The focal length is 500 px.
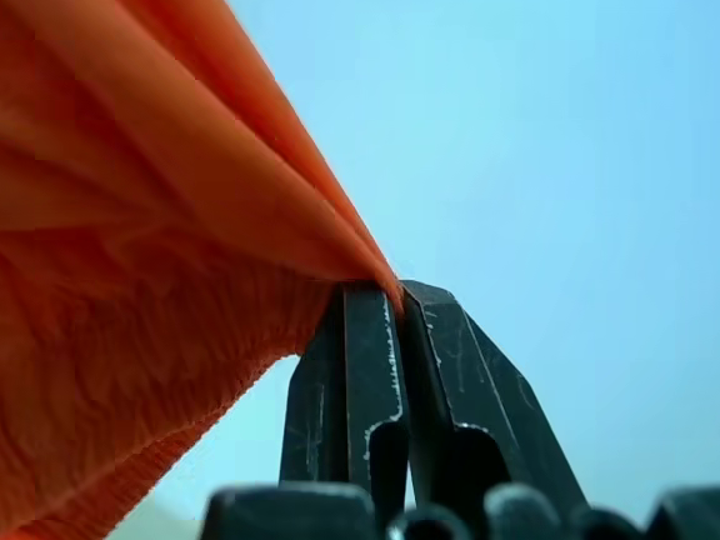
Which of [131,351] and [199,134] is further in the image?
[131,351]

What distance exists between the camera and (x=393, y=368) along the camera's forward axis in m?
0.067

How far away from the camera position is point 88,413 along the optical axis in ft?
0.353

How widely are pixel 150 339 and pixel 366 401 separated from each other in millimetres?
63

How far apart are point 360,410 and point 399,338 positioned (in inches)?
0.74

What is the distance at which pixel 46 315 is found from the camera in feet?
0.348

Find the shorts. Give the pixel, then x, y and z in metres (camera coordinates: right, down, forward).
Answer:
[116, 273], at (-0.051, 0.001, 0.101)

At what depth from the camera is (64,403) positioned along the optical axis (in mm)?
108

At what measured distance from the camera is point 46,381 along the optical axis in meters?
0.108

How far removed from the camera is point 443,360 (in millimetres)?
68

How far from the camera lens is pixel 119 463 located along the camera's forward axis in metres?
0.110

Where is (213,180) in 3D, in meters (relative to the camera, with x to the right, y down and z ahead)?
(-0.023, -0.014, 0.075)

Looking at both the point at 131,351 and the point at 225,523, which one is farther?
the point at 131,351

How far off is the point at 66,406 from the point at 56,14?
8.0 centimetres

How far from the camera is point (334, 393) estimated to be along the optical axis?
0.065 metres

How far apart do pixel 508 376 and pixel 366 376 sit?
0.064 ft

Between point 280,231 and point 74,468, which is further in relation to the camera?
point 74,468

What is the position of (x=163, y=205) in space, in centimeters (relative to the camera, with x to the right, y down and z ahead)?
(-3.6, -1.2, 8.8)
